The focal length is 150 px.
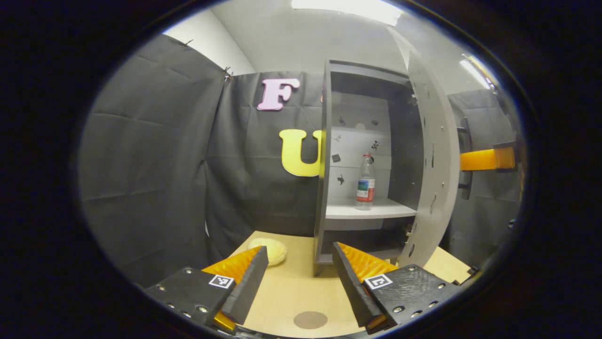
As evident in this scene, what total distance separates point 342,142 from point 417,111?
0.397 metres

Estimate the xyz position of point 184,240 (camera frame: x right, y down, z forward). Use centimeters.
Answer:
(-68.7, 45.7, 60.0)

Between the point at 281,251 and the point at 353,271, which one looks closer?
the point at 353,271

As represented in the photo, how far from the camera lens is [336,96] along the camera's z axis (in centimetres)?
69.2

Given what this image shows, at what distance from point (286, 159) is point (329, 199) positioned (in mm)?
359

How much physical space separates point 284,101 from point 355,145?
59.8 cm

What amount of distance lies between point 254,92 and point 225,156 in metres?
0.558

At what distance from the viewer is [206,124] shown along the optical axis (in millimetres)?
817

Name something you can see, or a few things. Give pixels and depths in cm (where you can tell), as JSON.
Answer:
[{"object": "clear plastic bottle", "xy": [366, 183]}, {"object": "grey cabinet", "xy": [325, 189], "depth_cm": 42.6}, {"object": "round brown coaster", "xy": [310, 319]}, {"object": "table", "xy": [291, 287]}]

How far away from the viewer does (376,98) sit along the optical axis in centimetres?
67.0

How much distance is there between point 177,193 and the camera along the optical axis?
2.033 feet

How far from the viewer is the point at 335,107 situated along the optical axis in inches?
27.35

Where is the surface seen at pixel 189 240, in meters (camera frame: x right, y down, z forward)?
(-0.675, 0.469, 0.633)

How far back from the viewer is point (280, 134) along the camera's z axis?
87.3cm

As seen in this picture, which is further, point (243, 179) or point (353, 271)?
point (243, 179)

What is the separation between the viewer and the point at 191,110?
2.230 feet

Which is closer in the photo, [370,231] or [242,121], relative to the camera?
[370,231]

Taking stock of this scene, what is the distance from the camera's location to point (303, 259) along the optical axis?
24.19 inches
